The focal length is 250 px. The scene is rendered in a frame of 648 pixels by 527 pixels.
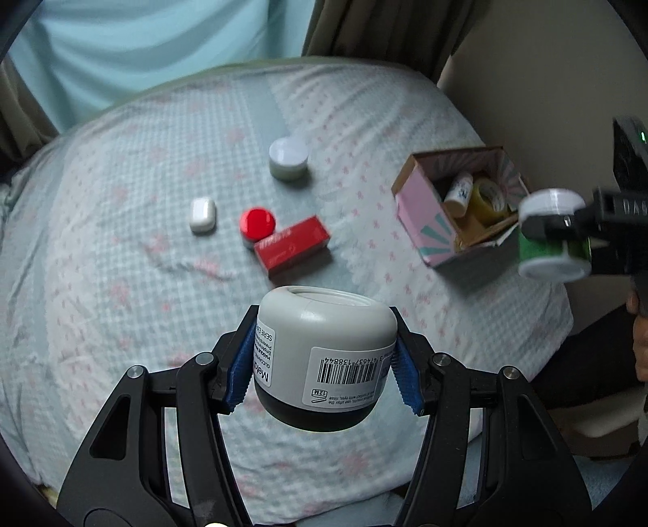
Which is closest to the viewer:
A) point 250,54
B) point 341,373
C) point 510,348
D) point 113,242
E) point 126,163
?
point 341,373

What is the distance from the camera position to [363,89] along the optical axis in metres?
0.579

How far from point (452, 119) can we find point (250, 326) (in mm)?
774

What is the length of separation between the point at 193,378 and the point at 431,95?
877mm

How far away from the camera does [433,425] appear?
4.8 centimetres

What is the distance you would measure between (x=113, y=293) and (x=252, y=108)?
47.1cm

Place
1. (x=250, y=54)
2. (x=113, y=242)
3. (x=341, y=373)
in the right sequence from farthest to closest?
1. (x=250, y=54)
2. (x=113, y=242)
3. (x=341, y=373)

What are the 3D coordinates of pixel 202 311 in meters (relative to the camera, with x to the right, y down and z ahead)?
(-0.173, 0.088, 0.316)

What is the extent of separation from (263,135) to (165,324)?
0.391 m

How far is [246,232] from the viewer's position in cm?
33.9

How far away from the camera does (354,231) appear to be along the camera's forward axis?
1.340 ft

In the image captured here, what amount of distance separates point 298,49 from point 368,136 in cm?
57.4

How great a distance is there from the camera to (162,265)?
0.329 m

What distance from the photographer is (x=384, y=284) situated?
379 millimetres

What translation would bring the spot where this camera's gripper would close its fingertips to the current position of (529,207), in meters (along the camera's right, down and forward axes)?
(0.147, -0.064, 0.002)

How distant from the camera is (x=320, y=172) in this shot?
446mm

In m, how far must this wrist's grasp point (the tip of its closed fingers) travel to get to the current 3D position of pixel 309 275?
0.236

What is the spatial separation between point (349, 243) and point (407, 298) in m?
0.128

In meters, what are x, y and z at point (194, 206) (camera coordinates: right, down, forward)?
(-0.209, -0.067, 0.358)

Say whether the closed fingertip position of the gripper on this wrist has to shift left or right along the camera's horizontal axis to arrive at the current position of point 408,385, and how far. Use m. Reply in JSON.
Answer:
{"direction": "right", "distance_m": 0.029}

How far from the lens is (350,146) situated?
48.0 cm

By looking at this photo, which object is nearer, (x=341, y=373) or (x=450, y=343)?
(x=341, y=373)

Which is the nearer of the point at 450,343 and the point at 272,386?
the point at 272,386

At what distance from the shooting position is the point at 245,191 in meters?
0.404

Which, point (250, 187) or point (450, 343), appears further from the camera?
point (250, 187)

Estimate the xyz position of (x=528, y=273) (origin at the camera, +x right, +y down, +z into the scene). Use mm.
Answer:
(153, 18, 141)

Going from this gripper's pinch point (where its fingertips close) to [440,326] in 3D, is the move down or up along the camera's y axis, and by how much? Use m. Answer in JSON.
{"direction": "down", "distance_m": 0.091}
